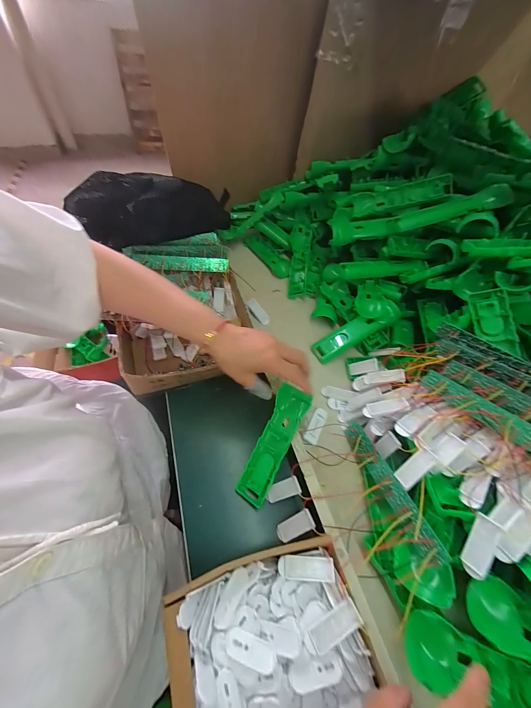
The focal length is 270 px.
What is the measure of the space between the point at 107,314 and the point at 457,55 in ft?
2.453

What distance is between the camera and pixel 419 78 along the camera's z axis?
1.543 feet

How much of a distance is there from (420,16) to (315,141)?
10.69 inches

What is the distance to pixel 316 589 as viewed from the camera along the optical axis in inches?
12.07

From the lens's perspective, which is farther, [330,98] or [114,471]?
[330,98]

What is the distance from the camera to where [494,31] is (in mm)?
438

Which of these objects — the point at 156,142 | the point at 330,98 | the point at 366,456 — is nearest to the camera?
the point at 366,456

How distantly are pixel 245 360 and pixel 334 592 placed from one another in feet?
0.843

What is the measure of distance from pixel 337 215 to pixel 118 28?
1.169m

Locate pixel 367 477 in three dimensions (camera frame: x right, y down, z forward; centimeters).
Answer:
(13.3, 15.9, 37.6)

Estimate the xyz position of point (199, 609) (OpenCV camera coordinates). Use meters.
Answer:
(-0.067, 0.250, 0.284)

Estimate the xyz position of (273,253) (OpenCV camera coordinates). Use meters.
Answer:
(0.016, -0.239, 0.607)

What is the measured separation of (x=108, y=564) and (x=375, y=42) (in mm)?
734

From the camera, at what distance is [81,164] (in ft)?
4.245

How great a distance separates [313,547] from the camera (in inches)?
12.60

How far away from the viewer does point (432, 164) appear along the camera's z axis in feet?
1.510

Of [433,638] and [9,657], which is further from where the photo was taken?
[433,638]

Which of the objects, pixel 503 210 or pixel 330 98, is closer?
pixel 503 210

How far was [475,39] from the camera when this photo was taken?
441mm

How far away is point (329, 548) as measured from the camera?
1.038 ft

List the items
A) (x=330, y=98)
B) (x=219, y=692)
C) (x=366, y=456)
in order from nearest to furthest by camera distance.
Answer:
(x=219, y=692) → (x=366, y=456) → (x=330, y=98)

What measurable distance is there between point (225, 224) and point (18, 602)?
52.3 centimetres

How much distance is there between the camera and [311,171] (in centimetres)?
54.9
